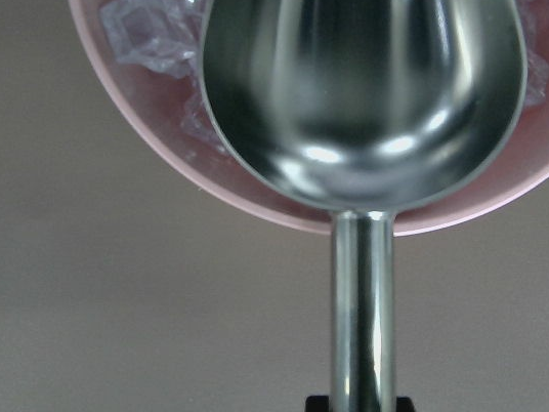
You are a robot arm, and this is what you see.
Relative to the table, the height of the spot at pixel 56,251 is 0.00 metres.
